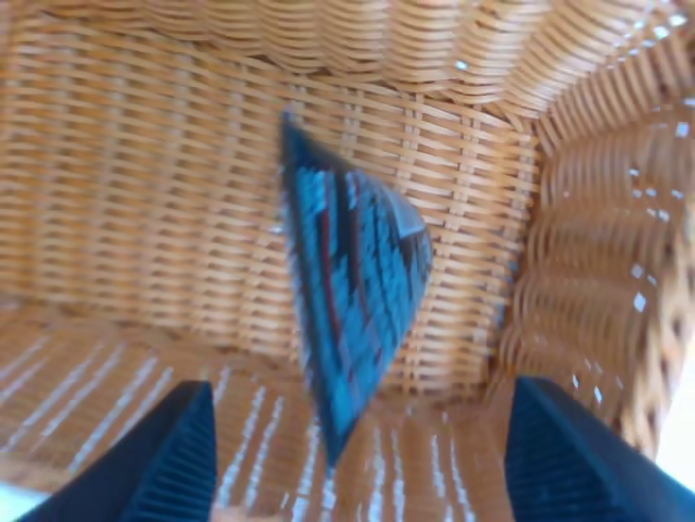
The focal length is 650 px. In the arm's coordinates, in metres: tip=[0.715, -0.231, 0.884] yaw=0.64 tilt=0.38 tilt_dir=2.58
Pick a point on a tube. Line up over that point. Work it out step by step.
Tube: pixel (354, 293)
Spot straight below the gripper: (391, 372)
Error right in the picture ~ -0.008 m
Error up in the picture ~ 0.022 m
Picture right, in the arm's axes = (cos(yaw), sin(yaw)) = (cos(0.64), sin(0.64)) = (0.802, 0.597)
Picture up, in the arm's axes = (-sin(yaw), cos(yaw)) = (-0.597, 0.802)
Move = error right * picture right + error up * picture up = -0.008 * (0.802, 0.597) + 0.022 * (-0.597, 0.802) = (-0.020, 0.013) m
Target = tip + move = (0.715, -0.231) + (-0.020, 0.013) = (0.695, -0.218) m
Distance to move = sqrt((-0.020)**2 + 0.013**2) = 0.024 m
Lined up to begin with (within 0.02 m)? 0.024 >= 0.02, so no
